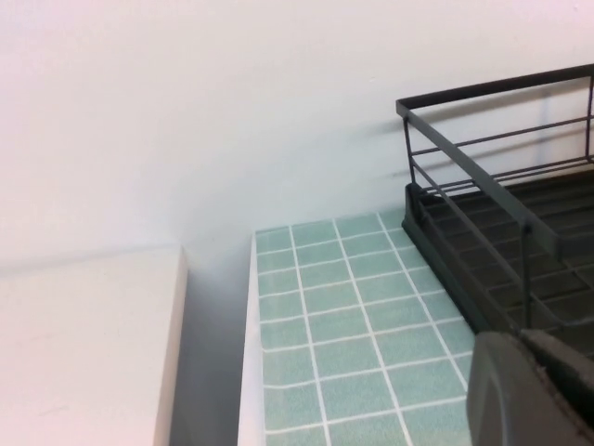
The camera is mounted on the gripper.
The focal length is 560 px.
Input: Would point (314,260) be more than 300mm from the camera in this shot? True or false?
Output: true
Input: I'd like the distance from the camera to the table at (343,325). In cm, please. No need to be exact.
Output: It's about 47cm away.
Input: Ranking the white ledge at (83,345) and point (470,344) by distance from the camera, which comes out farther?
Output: That's the white ledge at (83,345).
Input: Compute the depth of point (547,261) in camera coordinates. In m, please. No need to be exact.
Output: Somewhere near 0.49m.
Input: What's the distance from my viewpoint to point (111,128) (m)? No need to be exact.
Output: Estimated at 0.59m.
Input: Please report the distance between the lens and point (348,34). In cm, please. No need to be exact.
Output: Depth: 57cm.
